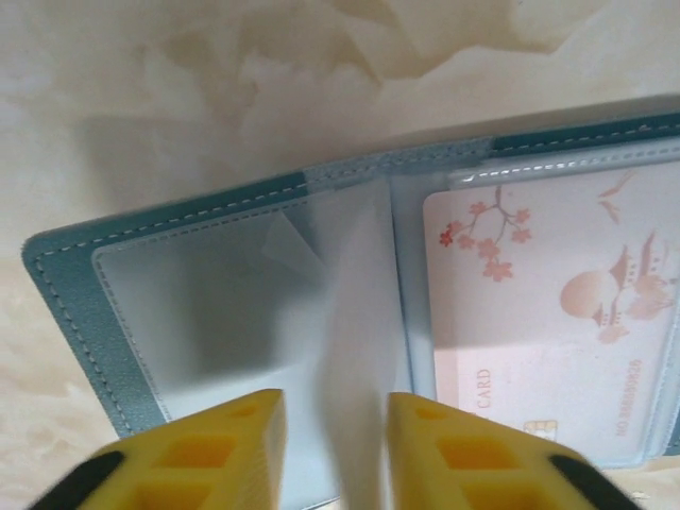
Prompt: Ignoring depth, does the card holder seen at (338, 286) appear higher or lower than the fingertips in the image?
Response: The card holder seen at (338, 286) is higher in the image.

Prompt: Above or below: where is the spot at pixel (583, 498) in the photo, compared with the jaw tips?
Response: The spot at pixel (583, 498) appears below the jaw tips in the photo.

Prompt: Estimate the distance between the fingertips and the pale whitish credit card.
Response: Around 6 cm, I'd say.

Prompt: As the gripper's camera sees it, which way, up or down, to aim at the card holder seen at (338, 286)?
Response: Up in the wrist-cam view.

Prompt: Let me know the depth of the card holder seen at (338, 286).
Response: The depth is 10 cm.

